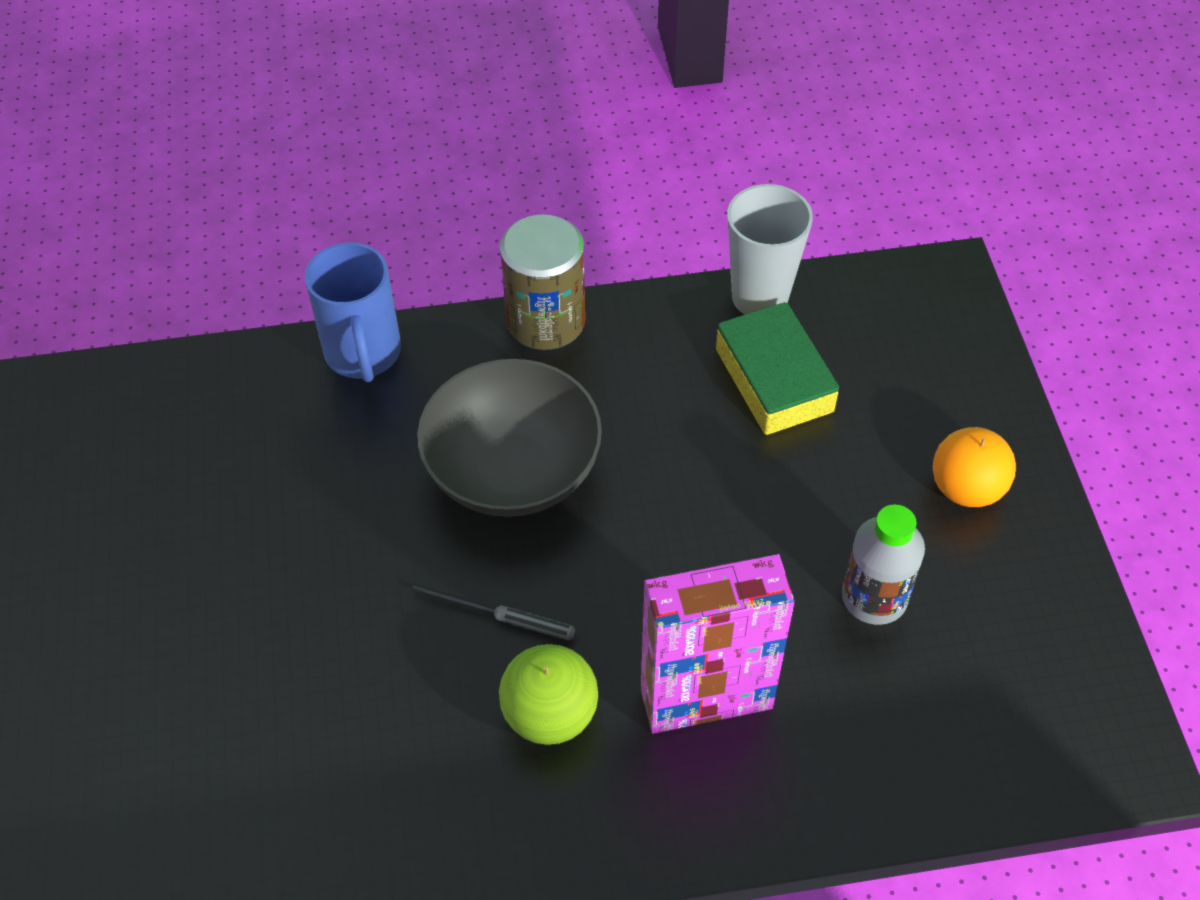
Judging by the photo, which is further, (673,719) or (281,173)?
(281,173)

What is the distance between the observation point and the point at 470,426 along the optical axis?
1.35m

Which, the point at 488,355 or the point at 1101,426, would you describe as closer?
the point at 488,355

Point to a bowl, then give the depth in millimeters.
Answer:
(509, 437), 1352 millimeters

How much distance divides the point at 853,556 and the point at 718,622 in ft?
0.62

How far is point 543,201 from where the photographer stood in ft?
7.99

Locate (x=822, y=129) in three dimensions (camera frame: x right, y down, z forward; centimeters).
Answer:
(36.9, -53.1, 252.3)

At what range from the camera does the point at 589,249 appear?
93.52 inches

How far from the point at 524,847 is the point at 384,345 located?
477mm

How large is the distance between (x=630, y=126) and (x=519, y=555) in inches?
54.96

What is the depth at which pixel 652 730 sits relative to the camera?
1.19m

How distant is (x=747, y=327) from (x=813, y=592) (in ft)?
0.85

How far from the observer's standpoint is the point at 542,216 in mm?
1359

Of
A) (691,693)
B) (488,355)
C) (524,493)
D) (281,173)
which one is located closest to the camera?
(691,693)

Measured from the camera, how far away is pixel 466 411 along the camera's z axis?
4.424 feet

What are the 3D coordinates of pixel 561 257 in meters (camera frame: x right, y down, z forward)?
(-0.034, -0.168, 1.331)

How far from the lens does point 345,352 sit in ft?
4.48

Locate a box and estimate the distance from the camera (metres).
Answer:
[714,642], 1.087 metres

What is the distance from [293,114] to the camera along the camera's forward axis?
2.55 meters
